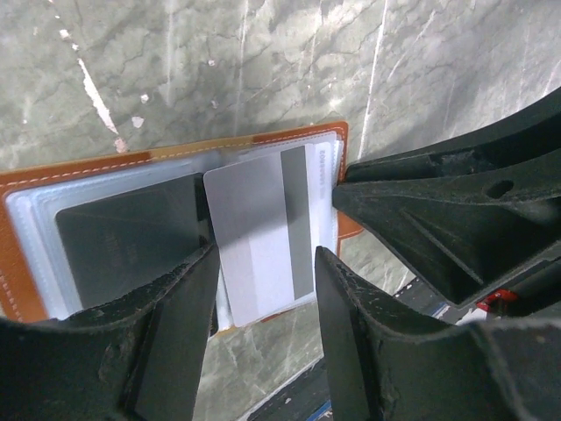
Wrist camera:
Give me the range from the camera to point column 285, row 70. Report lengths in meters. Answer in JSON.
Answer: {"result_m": 0.149}
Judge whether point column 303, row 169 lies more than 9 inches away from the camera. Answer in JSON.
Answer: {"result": false}
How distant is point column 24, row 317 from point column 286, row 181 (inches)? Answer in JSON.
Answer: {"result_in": 4.4}
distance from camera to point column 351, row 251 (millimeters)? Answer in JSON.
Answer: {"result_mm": 223}
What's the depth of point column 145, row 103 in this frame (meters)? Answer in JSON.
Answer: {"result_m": 0.123}
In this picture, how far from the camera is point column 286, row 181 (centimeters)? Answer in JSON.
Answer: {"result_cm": 15.8}
